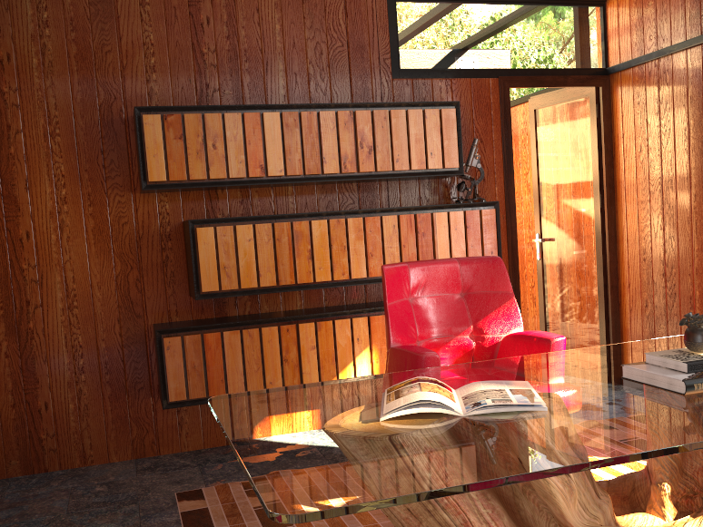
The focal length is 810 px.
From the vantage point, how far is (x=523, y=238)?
609cm

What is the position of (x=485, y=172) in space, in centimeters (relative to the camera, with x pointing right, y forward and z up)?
(78, 467, 53)

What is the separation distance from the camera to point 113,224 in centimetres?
412

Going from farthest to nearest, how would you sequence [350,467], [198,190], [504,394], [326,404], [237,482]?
1. [198,190]
2. [237,482]
3. [326,404]
4. [504,394]
5. [350,467]

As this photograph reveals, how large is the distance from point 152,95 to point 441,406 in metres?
2.74

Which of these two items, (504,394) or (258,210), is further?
(258,210)

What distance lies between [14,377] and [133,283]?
2.37ft

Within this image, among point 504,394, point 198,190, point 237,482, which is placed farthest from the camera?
point 198,190

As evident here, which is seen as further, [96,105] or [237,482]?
[96,105]

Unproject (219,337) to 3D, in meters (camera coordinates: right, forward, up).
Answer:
(-0.64, 3.96, -0.36)

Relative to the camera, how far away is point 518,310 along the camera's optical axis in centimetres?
335

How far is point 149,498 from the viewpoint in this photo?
139 inches

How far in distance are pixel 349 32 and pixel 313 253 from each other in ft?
4.15

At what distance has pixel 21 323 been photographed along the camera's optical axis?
13.2ft

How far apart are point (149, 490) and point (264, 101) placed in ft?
6.70

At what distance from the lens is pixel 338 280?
415 cm

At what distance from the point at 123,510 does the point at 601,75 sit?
360 centimetres

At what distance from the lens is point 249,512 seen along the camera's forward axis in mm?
3251

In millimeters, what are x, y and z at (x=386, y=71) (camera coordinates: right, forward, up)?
(195, 4489, 1062)

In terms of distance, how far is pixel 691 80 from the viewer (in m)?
4.17

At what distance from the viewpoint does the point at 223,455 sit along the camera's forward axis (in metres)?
4.11

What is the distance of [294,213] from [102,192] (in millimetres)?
963
